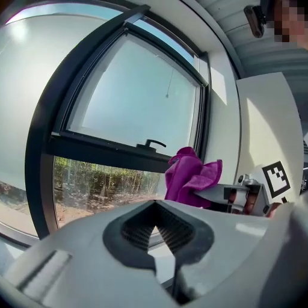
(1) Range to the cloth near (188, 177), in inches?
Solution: The camera is 6.4 inches from the cloth near (188, 177).
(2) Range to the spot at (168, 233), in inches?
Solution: The camera is 3.1 inches from the spot at (168, 233).
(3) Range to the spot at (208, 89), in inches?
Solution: The camera is 27.0 inches from the spot at (208, 89).
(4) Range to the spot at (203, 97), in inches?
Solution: The camera is 27.5 inches from the spot at (203, 97).
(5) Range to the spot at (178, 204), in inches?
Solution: The camera is 3.6 inches from the spot at (178, 204).
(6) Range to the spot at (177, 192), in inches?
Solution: The camera is 6.2 inches from the spot at (177, 192).
